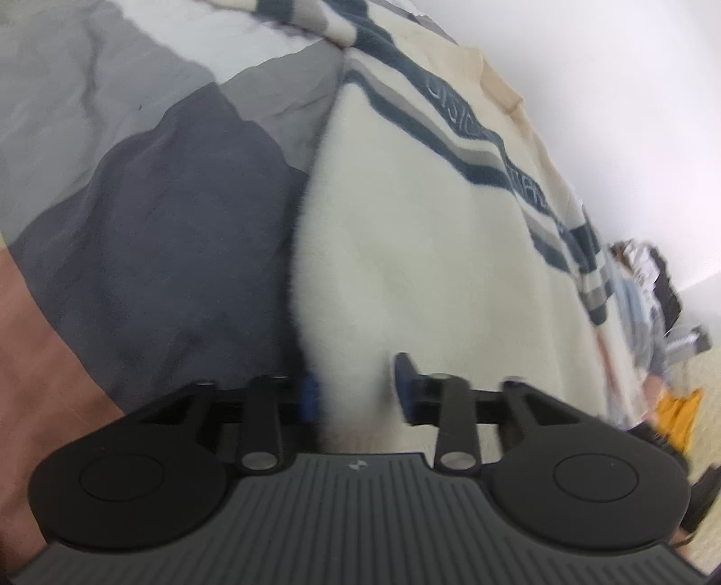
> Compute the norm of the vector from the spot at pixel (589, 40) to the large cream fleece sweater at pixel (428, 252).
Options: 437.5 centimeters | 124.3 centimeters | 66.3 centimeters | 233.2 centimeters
124.3 centimeters
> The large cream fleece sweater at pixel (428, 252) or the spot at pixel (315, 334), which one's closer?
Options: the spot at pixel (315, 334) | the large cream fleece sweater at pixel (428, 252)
the spot at pixel (315, 334)
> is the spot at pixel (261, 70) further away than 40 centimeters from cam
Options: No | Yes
No
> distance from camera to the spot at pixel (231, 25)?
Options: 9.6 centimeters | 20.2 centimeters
20.2 centimeters
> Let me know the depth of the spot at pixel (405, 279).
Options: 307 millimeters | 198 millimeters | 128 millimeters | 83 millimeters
198 millimeters
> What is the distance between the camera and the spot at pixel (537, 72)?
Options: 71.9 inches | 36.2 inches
36.2 inches
